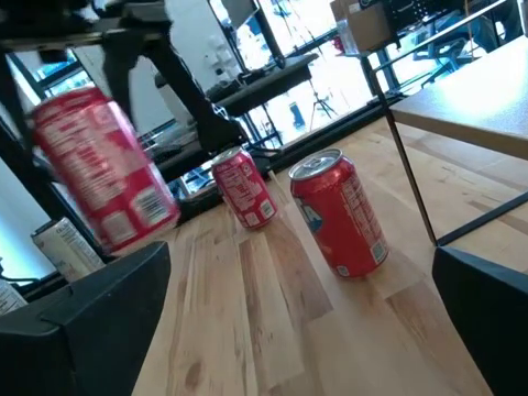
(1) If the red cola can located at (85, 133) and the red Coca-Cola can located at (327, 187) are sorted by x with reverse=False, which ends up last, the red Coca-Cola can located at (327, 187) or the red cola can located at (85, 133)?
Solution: the red Coca-Cola can
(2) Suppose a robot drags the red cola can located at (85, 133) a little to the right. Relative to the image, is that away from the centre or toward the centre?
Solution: toward the centre
